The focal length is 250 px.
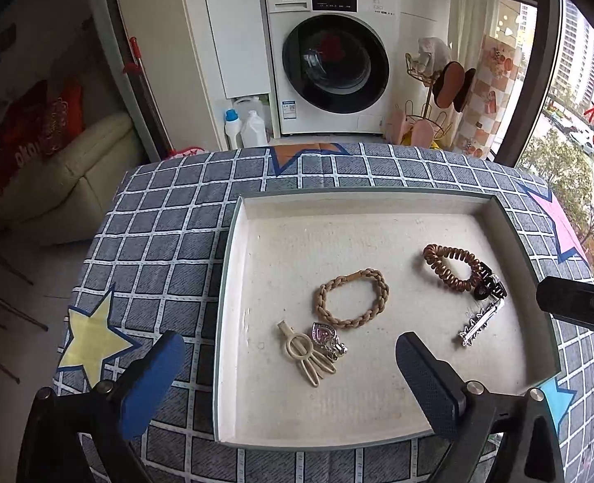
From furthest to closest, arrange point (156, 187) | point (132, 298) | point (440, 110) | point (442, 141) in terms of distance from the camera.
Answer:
point (442, 141) > point (440, 110) > point (156, 187) > point (132, 298)

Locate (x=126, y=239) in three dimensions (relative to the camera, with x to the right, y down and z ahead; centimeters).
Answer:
(-20.6, -0.6, 25.8)

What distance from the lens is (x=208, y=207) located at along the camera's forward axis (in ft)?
0.908

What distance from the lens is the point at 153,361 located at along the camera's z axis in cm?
7.5

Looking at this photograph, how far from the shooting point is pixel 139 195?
0.994ft

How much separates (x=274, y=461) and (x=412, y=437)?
0.096 m

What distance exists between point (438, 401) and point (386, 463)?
0.121m

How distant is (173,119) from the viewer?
0.852 meters

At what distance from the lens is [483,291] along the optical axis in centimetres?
18.3

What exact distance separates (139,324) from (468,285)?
302mm

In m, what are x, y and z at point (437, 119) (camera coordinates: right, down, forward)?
(0.760, -0.674, 1.114)

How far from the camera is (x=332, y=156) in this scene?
1.034 ft

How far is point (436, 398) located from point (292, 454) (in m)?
0.128

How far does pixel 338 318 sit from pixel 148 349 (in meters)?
0.167

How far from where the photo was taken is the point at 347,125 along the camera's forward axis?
126.2cm

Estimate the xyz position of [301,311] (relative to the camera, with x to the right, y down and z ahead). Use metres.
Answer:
(0.004, 0.055, 0.196)

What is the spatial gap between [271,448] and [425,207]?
0.257 metres

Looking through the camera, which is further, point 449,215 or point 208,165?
point 208,165

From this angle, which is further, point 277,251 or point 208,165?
point 208,165

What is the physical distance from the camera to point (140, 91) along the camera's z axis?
74.3cm

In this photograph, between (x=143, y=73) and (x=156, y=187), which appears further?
(x=143, y=73)

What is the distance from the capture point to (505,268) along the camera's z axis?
205mm

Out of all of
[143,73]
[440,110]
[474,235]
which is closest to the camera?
[474,235]
